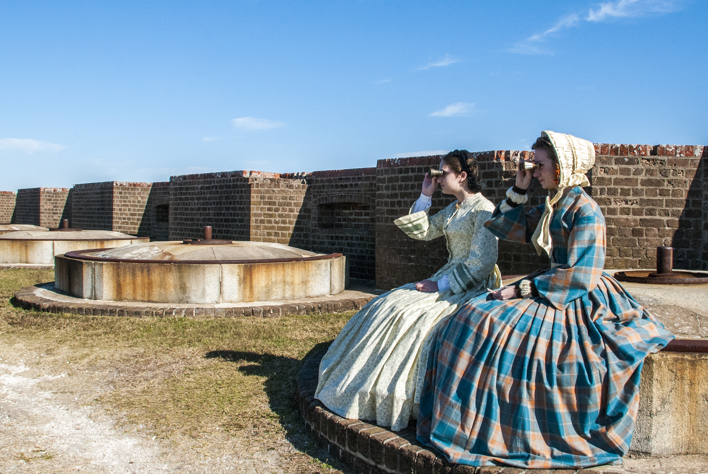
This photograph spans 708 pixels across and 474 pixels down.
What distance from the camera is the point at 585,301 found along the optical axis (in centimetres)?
288

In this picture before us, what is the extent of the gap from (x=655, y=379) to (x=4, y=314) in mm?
7805

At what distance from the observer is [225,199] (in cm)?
1482

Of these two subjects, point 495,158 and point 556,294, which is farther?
point 495,158

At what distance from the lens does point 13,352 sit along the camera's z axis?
6174 mm

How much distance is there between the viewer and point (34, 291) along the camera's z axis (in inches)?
364

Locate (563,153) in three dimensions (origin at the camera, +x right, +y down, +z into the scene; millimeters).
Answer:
(1042, -413, 3057)

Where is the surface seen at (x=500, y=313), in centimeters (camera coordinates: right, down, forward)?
(69, 36, 292)

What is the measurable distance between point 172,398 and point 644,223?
6.29 m

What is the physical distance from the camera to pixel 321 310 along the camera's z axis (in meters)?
8.01

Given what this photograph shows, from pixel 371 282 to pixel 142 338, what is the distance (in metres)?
5.21

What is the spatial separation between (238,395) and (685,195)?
6.48 metres

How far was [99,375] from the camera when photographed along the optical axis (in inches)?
210

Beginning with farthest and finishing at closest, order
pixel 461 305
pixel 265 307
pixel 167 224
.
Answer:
1. pixel 167 224
2. pixel 265 307
3. pixel 461 305

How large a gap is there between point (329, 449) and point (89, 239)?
37.7 feet

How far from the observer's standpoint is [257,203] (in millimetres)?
13800

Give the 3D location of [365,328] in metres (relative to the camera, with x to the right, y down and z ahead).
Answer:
(0.07, 0.54, 3.72)

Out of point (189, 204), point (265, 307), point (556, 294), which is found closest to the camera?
point (556, 294)

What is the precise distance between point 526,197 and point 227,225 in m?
12.0

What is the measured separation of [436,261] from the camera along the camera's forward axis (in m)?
9.59

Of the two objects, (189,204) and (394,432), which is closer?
(394,432)

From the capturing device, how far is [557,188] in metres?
3.11

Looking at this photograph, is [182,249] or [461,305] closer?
[461,305]
